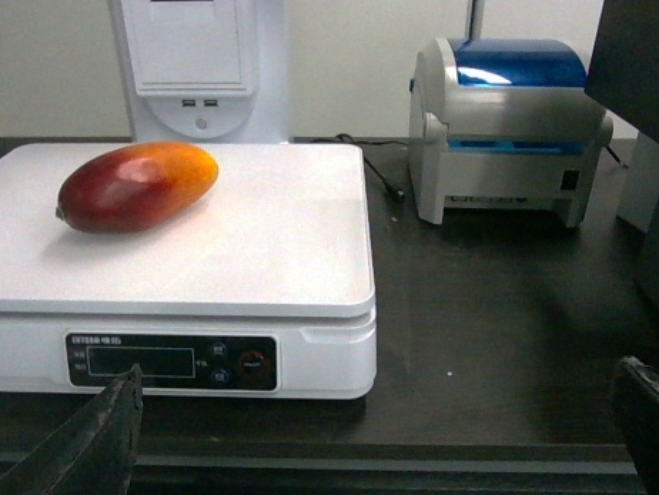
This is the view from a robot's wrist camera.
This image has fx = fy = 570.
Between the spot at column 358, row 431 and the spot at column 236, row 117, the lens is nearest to the spot at column 358, row 431.
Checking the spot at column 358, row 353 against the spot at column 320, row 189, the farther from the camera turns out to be the spot at column 320, row 189.
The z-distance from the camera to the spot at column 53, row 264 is 37.6 centimeters.
